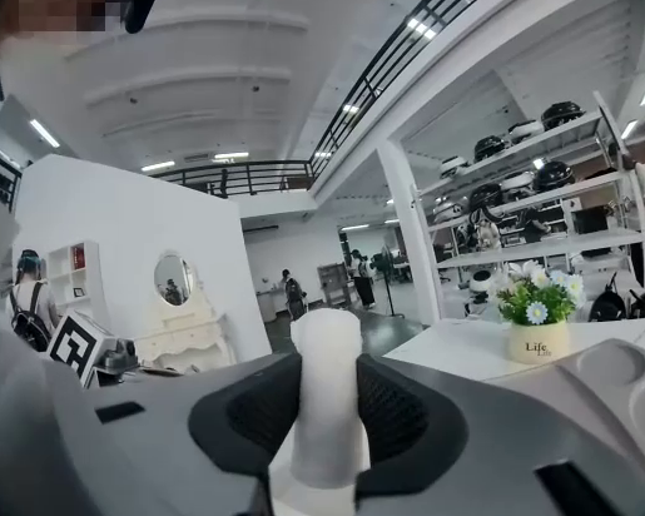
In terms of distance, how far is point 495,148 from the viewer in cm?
111.2

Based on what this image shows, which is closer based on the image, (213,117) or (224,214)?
(224,214)

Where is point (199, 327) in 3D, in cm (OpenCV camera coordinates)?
(-119.1, 66.2, 160.4)

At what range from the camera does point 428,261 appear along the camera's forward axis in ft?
6.487

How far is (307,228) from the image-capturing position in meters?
5.439

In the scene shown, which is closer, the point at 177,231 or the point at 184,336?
the point at 184,336

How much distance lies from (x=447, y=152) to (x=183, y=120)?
23.051 feet

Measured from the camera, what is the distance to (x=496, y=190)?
1.251 m

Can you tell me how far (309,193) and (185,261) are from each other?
3.080 m

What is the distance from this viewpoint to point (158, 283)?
177.8 centimetres

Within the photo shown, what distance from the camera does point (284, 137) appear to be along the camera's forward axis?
5.640 metres

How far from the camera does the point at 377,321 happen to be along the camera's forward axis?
9.304 ft

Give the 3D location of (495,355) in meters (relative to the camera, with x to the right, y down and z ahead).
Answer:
(0.359, 0.203, 0.280)

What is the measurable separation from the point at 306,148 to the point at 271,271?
5.166 m

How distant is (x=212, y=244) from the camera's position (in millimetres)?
2120

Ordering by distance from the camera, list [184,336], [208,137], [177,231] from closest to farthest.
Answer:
[184,336] → [177,231] → [208,137]

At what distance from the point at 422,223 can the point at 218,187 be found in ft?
14.428
